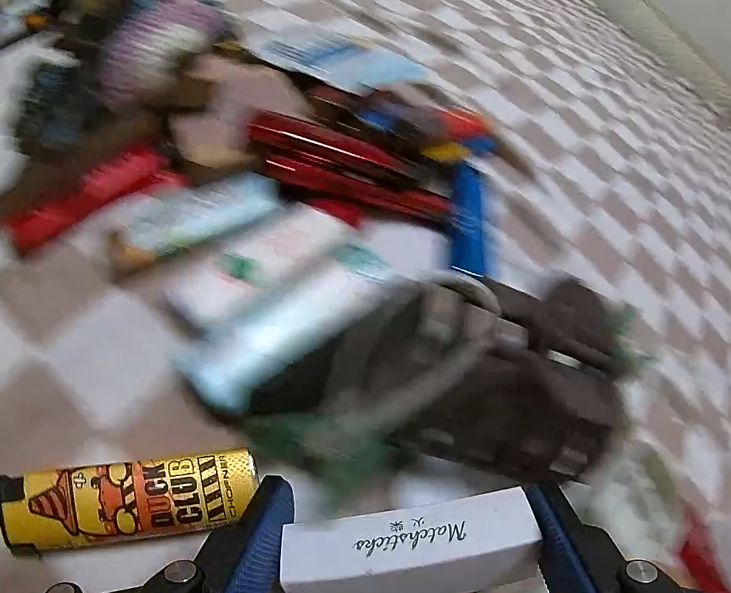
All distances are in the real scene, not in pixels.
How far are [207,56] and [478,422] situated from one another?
19.0cm

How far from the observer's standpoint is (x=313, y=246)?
16.1 cm

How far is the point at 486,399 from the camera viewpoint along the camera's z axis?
10.9 centimetres

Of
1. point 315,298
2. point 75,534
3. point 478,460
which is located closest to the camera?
point 75,534

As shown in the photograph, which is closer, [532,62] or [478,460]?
[478,460]

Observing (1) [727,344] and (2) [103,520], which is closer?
(2) [103,520]

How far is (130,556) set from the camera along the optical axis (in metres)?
0.092

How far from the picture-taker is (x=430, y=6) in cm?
37.1

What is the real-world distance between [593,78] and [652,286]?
30.8 cm

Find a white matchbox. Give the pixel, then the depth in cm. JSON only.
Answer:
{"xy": [406, 552], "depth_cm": 8.8}

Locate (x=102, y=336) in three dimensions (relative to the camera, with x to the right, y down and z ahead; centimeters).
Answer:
(-8.6, 0.9, 12.5)

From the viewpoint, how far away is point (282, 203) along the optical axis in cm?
17.2

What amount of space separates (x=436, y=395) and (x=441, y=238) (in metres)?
0.101

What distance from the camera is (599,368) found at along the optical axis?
4.47 inches

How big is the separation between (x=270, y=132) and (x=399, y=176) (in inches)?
2.24

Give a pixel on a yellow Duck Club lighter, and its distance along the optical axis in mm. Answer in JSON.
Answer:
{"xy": [128, 502], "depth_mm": 93}

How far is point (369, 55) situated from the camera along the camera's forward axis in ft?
0.740

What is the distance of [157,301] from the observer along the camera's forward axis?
0.454 feet

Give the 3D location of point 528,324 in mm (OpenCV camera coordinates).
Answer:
(43, 7, 111)
